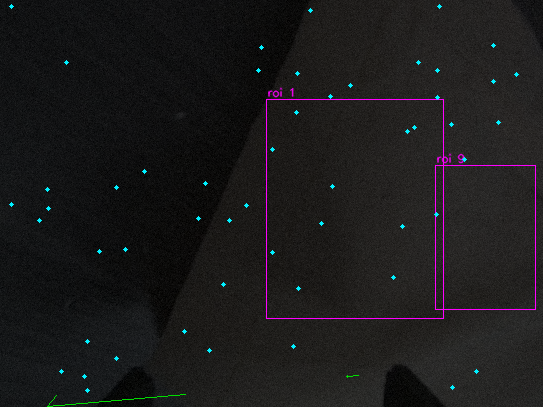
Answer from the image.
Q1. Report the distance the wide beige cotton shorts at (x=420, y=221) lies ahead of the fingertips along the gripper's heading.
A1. About 0.054m

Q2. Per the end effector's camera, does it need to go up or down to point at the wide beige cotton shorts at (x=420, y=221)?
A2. Up

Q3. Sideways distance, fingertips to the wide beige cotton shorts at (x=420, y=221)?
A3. Right 0.065m

